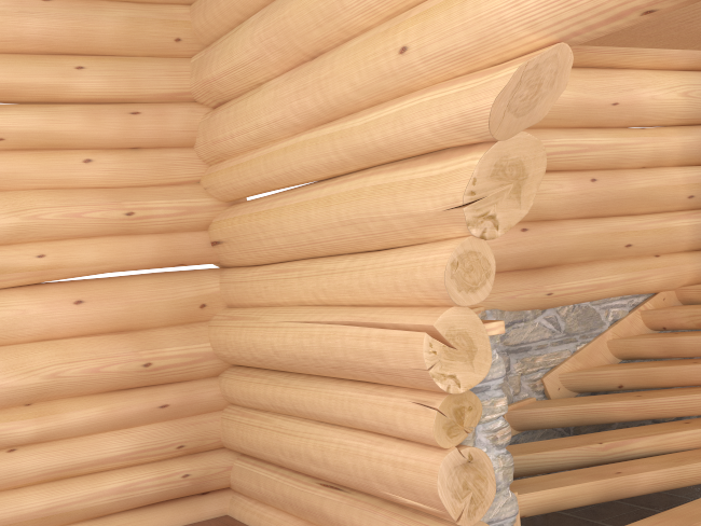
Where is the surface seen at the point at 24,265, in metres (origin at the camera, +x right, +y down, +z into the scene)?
(-2.34, 0.02, 6.99)

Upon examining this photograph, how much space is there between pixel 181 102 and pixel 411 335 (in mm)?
3462

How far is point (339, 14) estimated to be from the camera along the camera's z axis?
551cm

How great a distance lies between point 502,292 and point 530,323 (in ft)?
1.30

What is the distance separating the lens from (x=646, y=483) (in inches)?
227

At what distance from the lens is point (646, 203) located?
24.4ft

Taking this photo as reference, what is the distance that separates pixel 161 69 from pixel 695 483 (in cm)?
488

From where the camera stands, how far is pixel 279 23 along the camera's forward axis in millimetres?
6062

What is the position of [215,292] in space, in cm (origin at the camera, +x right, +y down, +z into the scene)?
(-107, 24, 766)

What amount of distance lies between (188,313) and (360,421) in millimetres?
2410

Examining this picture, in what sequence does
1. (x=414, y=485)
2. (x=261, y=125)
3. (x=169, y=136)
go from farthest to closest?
(x=169, y=136), (x=261, y=125), (x=414, y=485)

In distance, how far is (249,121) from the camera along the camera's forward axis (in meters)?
6.64

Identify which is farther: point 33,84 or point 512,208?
point 33,84

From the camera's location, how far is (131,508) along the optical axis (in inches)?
287

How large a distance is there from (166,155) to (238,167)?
81cm

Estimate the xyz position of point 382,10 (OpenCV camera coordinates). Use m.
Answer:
(0.17, -1.36, 5.21)

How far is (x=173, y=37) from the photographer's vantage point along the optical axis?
7.50 m

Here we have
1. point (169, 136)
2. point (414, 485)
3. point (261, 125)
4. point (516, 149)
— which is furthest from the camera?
point (169, 136)

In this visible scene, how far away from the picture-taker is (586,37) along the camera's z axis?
400 centimetres

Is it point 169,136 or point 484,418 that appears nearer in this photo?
point 484,418

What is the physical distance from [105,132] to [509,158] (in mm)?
3626

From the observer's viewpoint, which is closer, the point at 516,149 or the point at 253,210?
the point at 516,149

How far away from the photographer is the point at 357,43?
534 centimetres
